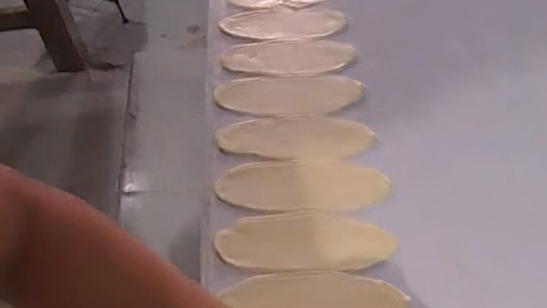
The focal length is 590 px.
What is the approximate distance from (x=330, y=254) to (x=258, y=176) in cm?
13.7

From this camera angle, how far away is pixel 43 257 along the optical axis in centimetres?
42.3

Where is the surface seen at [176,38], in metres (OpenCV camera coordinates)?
(-0.370, -0.438, 2.194)

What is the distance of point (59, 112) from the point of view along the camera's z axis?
6.663ft

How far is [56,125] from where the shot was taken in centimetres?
203.3

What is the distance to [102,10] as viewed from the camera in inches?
92.60

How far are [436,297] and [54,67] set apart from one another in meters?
1.71

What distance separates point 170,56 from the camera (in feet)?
6.92

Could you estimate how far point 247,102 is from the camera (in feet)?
2.67

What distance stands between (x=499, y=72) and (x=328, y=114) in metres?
0.27

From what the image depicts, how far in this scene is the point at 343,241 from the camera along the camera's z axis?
0.67 m

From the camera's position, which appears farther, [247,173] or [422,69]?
[422,69]

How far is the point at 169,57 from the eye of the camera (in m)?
2.10

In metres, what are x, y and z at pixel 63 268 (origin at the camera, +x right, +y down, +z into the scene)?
(-0.151, 0.081, 0.428)

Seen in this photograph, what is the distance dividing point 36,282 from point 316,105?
1.542 feet

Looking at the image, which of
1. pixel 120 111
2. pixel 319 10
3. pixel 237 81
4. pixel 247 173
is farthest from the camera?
pixel 120 111

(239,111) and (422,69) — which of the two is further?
(422,69)

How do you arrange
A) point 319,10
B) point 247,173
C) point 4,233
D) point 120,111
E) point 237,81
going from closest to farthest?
1. point 4,233
2. point 247,173
3. point 237,81
4. point 319,10
5. point 120,111

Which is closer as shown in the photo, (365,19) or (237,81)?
(237,81)

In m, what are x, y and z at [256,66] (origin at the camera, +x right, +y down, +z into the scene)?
(-0.026, -0.129, 0.862)

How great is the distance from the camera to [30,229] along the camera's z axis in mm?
417

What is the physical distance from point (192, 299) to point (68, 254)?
0.10 m

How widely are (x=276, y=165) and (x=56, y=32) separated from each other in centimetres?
146.3
